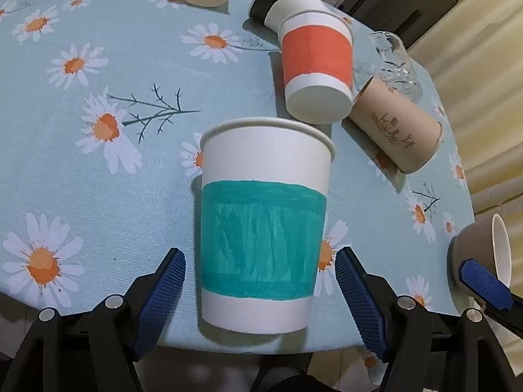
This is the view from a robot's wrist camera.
Operator: I'd like to know the width of the teal-banded cup near (266, 168).
(a) 5.6cm
(b) 2.6cm
(c) 12.0cm
Robot: a
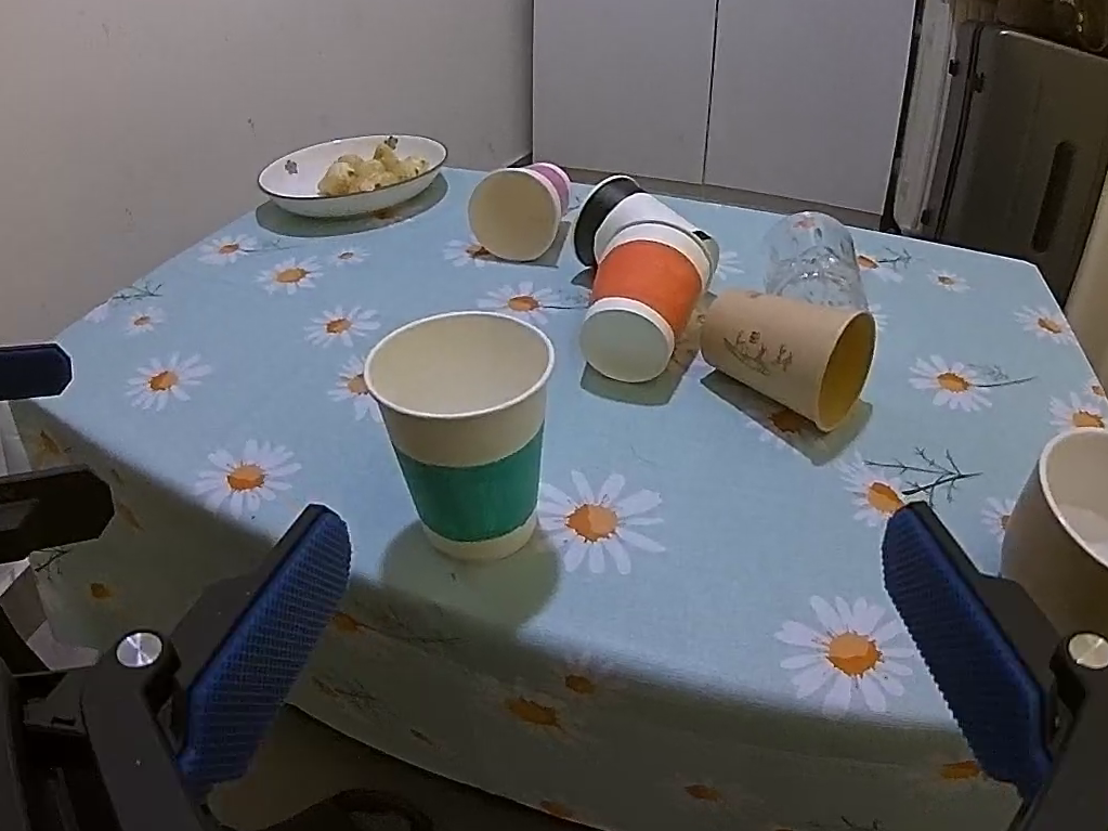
Operator: I'd like to know the width of the green-banded paper cup near (459, 385).
(a) 6.1cm
(b) 3.9cm
Robot: a
